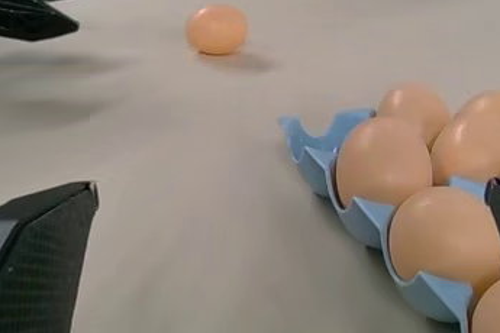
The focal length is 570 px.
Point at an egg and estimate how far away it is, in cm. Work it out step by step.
Pixel: (383, 159)
Edges: (336, 162), (431, 162)
Span in the image = 431 − 336 = 95 px
Physical span ≈ 4.2 cm
Distance from the camera = focal length × physical span / span in the image = 570 × 4.2 / 95 = 25.2 cm
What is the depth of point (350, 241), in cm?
27.0
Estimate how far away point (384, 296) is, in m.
0.236
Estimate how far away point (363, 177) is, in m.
0.250
